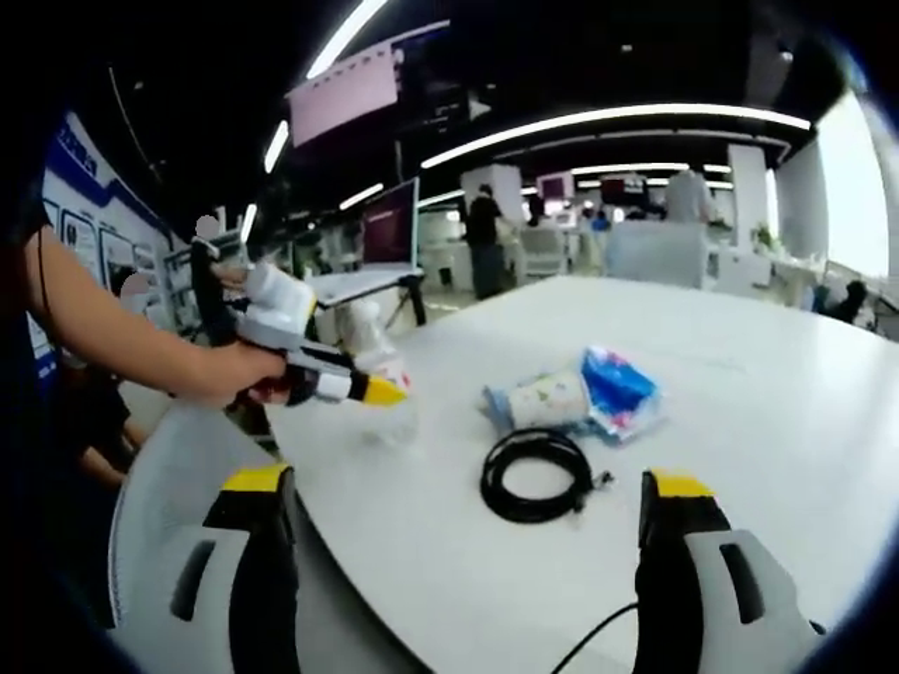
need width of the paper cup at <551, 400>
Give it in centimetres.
5.5 cm
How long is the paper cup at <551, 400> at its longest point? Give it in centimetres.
8.3 cm
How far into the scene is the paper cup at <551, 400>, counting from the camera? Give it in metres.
0.295 m
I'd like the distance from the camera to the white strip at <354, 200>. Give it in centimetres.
499.4 cm
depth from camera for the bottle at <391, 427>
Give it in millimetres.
382 mm
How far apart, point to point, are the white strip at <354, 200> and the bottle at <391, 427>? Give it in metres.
5.770 m
